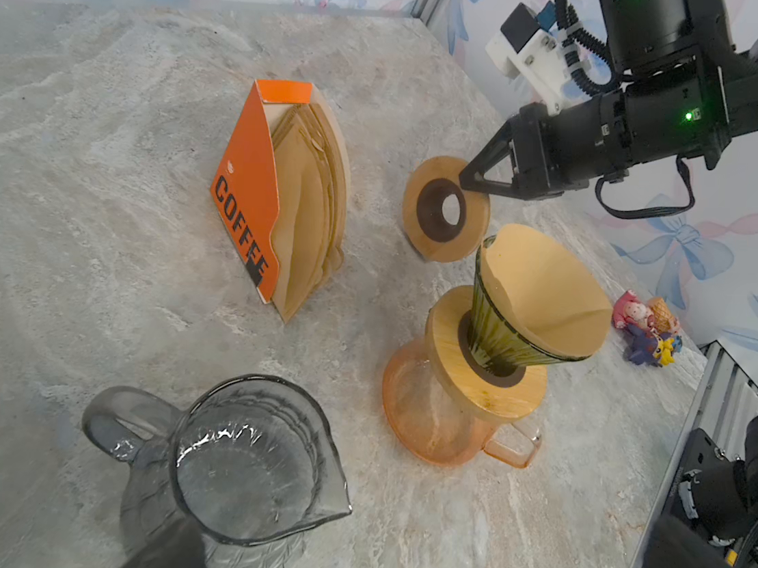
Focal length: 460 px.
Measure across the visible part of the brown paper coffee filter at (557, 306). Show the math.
Real span ≈ 9.1 cm
Endpoints: (494, 240), (598, 348)
Span in pixels = sqrt((598 - 494)^2 + (348 - 240)^2) = 150 px
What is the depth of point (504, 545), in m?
0.372
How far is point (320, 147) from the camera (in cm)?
36.7
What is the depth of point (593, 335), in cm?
29.2
